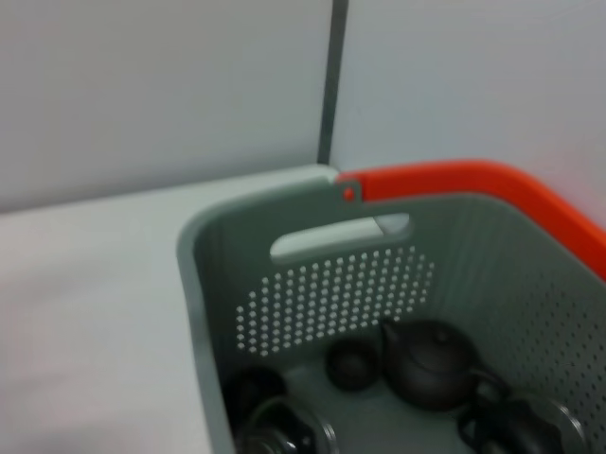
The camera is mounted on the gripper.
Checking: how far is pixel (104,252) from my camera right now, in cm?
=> Depth: 59.5 cm.
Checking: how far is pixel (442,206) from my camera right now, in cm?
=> Depth: 43.0 cm.
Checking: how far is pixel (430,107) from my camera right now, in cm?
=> Depth: 53.2 cm.
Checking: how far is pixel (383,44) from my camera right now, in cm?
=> Depth: 58.9 cm.
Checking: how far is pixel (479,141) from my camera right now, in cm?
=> Depth: 47.2 cm.
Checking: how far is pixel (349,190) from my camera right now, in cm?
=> Depth: 39.6 cm.
